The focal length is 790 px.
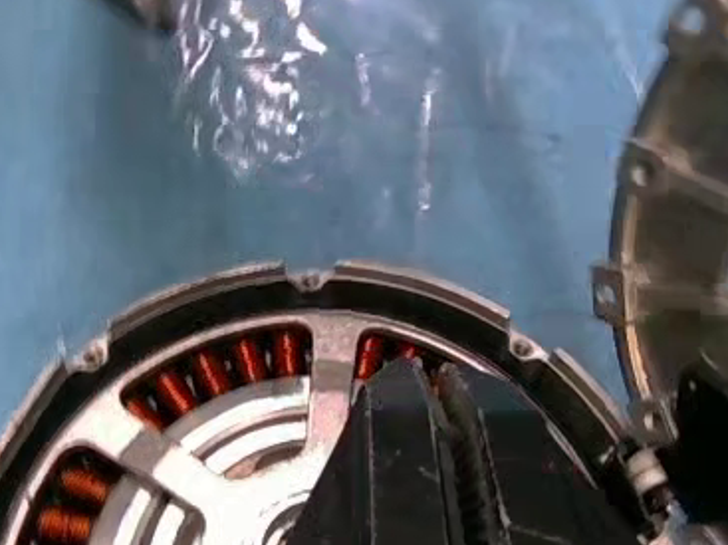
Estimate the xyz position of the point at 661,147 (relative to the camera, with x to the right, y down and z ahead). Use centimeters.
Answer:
(3.7, -1.5, 9.9)

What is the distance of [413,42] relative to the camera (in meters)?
0.208

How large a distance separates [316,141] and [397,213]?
0.088 ft

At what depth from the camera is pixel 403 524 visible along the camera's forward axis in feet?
0.208

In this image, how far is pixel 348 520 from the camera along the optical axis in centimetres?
6.6

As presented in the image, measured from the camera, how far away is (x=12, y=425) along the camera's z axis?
0.109 meters

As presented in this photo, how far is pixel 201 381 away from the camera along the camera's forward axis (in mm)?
115

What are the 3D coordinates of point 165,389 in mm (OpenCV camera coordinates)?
(-28, 17, 112)

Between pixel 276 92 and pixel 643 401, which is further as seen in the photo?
pixel 276 92

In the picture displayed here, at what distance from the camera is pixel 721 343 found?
0.099 meters

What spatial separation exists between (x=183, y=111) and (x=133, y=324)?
0.085 m

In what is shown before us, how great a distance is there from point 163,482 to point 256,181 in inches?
3.34

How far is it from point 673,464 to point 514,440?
1.55 inches

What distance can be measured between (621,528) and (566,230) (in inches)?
4.51

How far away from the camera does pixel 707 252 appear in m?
0.099

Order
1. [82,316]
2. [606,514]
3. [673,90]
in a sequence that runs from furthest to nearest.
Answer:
[82,316] > [673,90] > [606,514]

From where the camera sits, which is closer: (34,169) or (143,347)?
(143,347)

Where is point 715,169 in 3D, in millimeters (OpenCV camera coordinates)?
(42, -12, 96)

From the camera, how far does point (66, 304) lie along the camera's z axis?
5.86 inches

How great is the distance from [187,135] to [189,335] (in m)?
0.077

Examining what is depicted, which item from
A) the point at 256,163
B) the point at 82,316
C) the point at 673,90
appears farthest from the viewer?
the point at 256,163

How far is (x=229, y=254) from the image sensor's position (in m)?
0.161

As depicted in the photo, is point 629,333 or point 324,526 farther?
point 629,333
